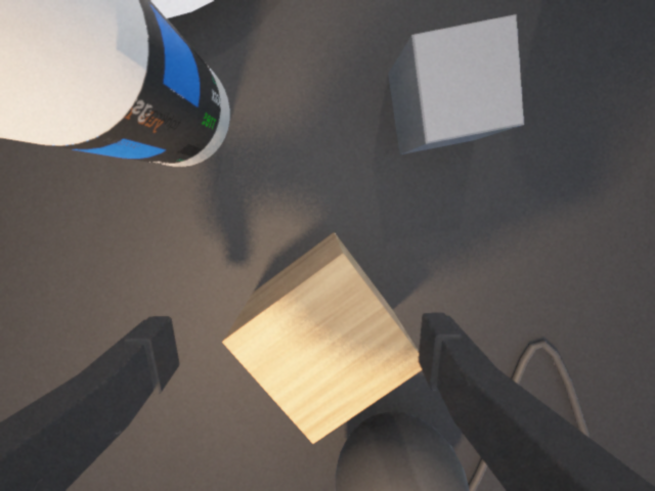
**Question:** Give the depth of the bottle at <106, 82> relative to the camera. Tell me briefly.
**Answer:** The depth at the bottle at <106, 82> is 70 millimetres.

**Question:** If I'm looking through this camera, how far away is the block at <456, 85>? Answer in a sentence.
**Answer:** The distance from the camera to the block at <456, 85> is 118 millimetres.

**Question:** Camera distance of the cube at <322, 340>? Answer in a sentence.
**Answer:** Measured from the camera, the cube at <322, 340> is 117 millimetres away.

